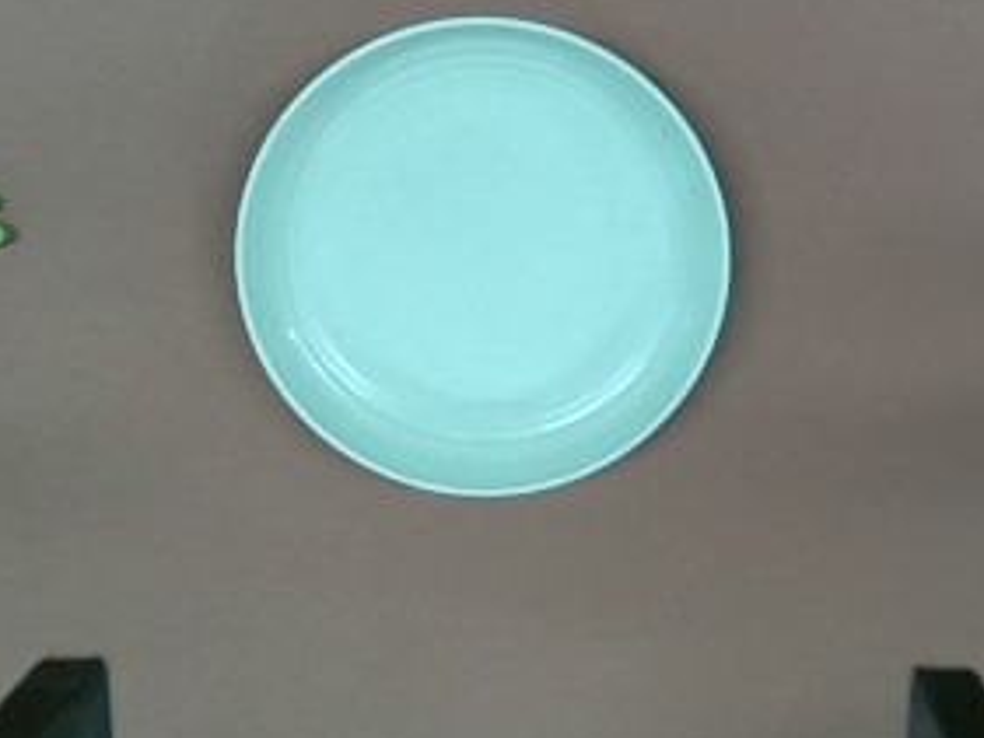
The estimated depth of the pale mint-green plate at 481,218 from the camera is 56.1 cm.
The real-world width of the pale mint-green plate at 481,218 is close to 19.9 cm.
